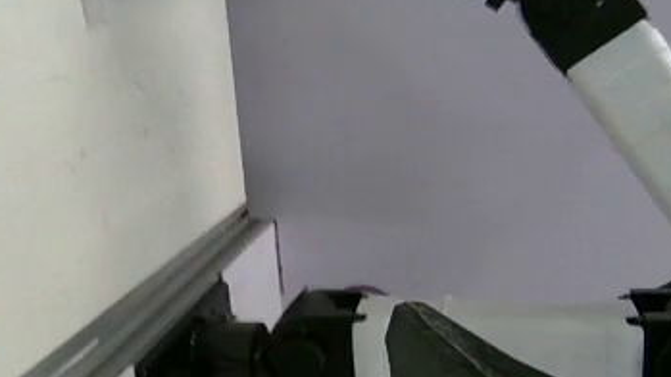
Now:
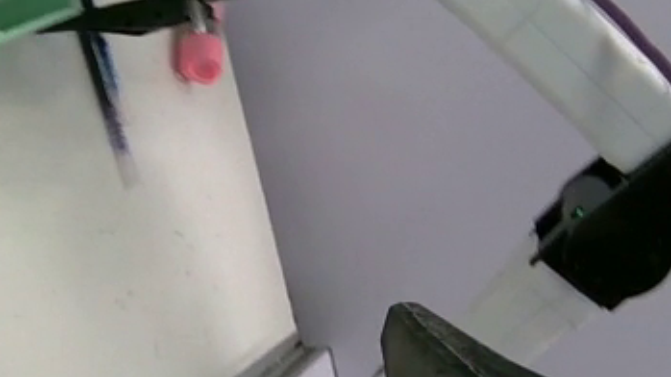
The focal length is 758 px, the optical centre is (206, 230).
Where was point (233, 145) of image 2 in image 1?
out of view
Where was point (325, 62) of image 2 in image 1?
out of view
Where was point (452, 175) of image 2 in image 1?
[437, 55]
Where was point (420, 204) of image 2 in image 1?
[396, 81]
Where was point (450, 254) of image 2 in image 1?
[419, 139]
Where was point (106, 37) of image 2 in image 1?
out of view
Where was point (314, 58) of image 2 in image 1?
out of view
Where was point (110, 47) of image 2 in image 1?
out of view
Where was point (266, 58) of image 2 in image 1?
out of view
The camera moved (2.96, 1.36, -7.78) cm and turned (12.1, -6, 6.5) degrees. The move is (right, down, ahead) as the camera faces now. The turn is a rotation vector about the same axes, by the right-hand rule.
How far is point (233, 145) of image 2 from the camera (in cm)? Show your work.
Match in image 1: out of view, so can't triangulate
Estimated depth ≈ 81.7 cm
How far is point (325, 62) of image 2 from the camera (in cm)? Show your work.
Match in image 1: out of view, so can't triangulate
Estimated depth ≈ 89.5 cm
